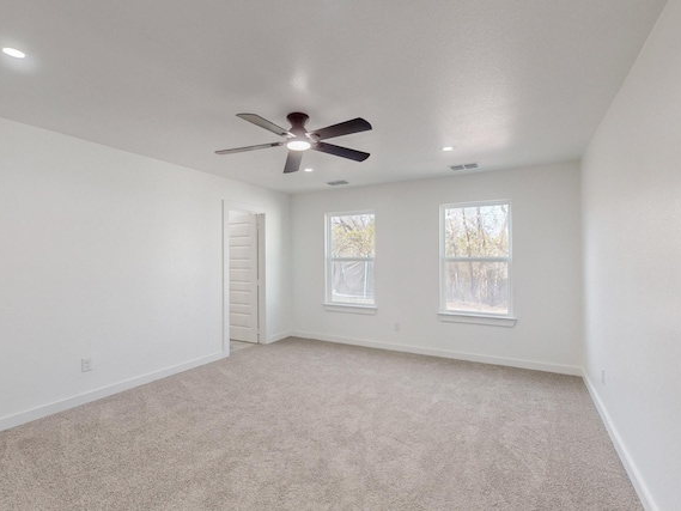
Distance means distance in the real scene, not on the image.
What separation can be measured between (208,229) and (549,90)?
157 inches

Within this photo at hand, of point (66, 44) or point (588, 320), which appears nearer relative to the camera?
point (66, 44)

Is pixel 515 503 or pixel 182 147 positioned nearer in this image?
pixel 515 503

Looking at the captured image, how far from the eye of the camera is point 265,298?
576 centimetres

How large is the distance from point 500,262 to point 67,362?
15.9ft

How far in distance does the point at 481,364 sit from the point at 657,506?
283 centimetres

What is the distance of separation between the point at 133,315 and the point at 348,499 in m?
3.00

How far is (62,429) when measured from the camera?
2887mm

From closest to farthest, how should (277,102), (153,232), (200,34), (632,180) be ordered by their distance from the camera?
(200,34), (632,180), (277,102), (153,232)

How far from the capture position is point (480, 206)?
485 centimetres

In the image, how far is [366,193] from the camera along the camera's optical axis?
18.2ft

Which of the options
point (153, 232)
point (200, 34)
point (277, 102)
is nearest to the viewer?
point (200, 34)

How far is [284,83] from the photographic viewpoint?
90.5 inches

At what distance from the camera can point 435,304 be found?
16.5 ft

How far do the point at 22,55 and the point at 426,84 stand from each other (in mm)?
2338

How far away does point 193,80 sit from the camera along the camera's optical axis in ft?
7.51

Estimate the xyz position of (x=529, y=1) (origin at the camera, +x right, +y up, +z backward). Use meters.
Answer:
(0.83, 1.12, -1.59)

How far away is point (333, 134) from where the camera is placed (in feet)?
8.18

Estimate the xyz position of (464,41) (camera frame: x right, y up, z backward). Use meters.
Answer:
(0.64, 1.11, -1.87)

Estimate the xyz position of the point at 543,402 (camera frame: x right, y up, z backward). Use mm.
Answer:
(1900, -1375, -3386)

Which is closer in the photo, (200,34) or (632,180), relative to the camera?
(200,34)

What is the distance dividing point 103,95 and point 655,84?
129 inches

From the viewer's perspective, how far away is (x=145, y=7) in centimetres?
163
